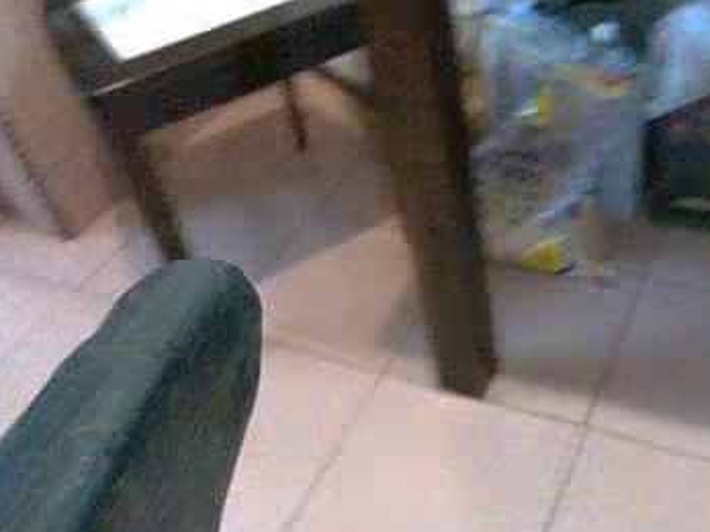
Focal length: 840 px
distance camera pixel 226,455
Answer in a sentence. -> The estimated depth of pixel 226,455 from the camera is 3.8 in.
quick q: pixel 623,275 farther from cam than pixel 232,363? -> Yes
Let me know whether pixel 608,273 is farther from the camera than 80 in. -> No
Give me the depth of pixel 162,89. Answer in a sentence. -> The range from the camera to pixel 162,89 is 37.6 in.
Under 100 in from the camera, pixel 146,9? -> Yes
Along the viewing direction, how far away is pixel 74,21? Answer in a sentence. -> From the lens, pixel 74,21 is about 43.3 in away.
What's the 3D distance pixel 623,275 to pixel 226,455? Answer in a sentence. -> distance from pixel 623,275 to pixel 226,455 is roughly 43.6 in
